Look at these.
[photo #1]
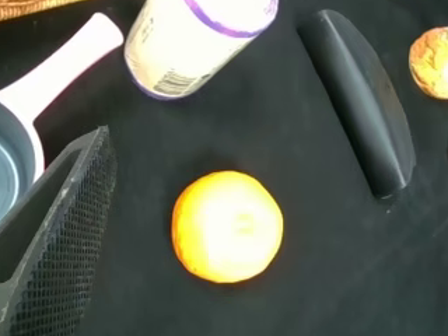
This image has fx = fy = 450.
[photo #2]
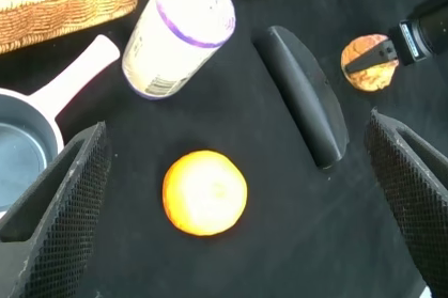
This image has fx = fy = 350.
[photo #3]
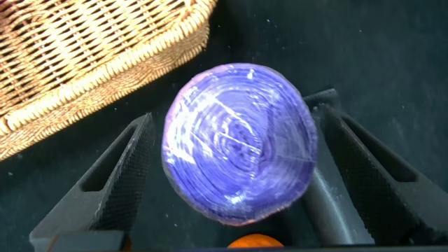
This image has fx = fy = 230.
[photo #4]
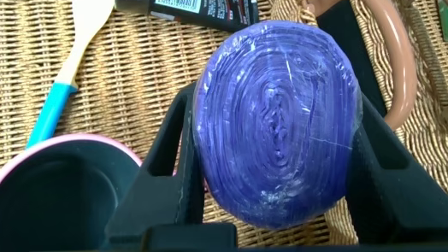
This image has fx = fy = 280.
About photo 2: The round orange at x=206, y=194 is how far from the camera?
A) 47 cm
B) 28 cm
B) 28 cm

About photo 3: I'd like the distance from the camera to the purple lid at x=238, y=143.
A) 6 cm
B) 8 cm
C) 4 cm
B) 8 cm

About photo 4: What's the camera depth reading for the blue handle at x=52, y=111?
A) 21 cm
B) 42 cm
A) 21 cm

